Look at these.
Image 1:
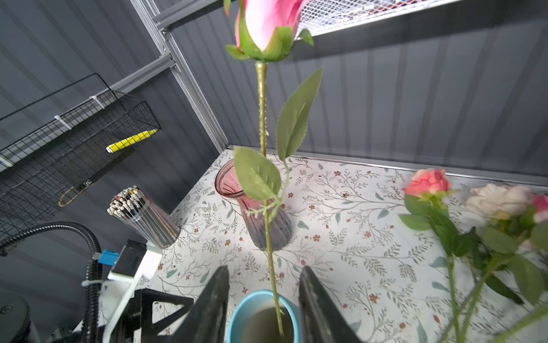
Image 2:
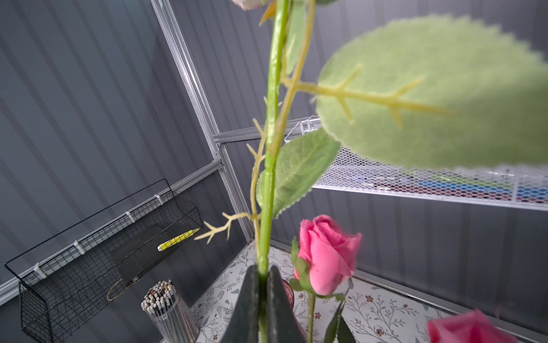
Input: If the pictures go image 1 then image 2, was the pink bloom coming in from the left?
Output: No.
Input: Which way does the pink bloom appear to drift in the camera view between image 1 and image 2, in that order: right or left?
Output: Left.
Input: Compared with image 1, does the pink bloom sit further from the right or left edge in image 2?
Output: Right.
